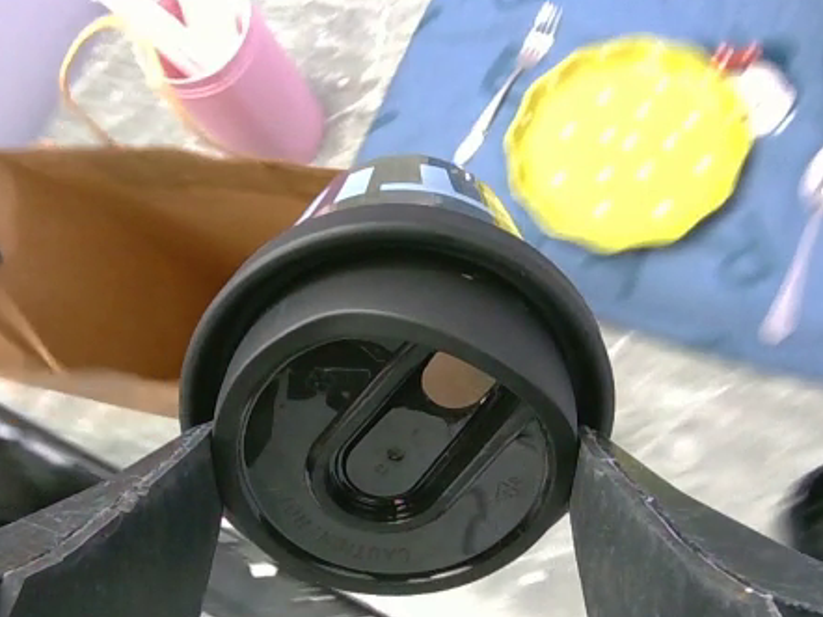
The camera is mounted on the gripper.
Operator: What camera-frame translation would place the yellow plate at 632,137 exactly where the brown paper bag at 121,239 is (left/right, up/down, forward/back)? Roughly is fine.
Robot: 15 in to the left, 4 in down and 6 in back
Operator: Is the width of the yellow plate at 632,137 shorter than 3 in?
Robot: no
